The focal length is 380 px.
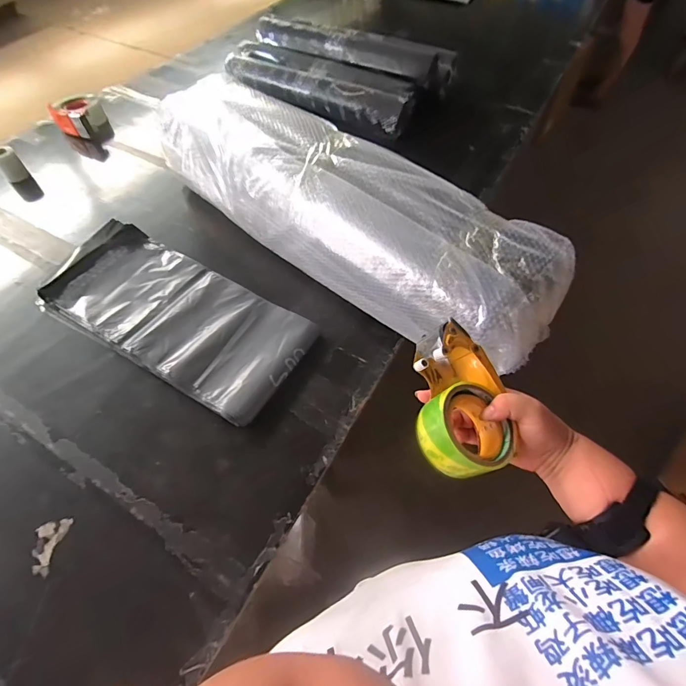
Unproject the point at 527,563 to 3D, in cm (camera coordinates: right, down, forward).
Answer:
(12.1, 14.6, 25.2)

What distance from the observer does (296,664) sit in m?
0.111

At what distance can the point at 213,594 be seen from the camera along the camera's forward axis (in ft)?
1.569

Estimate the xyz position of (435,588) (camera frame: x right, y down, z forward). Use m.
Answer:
(0.063, 0.167, 0.261)

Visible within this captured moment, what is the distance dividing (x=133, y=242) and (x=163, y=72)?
0.879 meters

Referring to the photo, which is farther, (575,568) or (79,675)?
(79,675)

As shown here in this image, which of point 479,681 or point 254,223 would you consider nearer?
point 479,681

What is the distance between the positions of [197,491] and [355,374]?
0.975ft

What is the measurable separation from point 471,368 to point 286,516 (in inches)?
12.69

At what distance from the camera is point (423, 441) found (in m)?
0.398

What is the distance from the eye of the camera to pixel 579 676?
0.184 metres

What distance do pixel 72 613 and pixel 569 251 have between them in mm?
823

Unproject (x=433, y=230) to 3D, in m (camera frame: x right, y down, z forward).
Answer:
(0.131, -0.165, 0.558)

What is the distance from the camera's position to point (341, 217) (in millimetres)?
598

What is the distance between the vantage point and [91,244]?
780 millimetres

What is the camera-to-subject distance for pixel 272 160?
2.187 feet

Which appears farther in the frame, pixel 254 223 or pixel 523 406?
pixel 254 223

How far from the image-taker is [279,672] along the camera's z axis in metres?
0.108

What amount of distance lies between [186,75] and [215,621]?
1.515 metres

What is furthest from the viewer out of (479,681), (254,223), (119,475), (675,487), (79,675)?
(675,487)

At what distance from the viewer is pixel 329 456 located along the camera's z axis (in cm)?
57.3

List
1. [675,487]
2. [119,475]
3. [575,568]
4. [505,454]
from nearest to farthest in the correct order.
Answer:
[575,568] → [505,454] → [119,475] → [675,487]

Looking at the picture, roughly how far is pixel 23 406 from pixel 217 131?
1.911ft
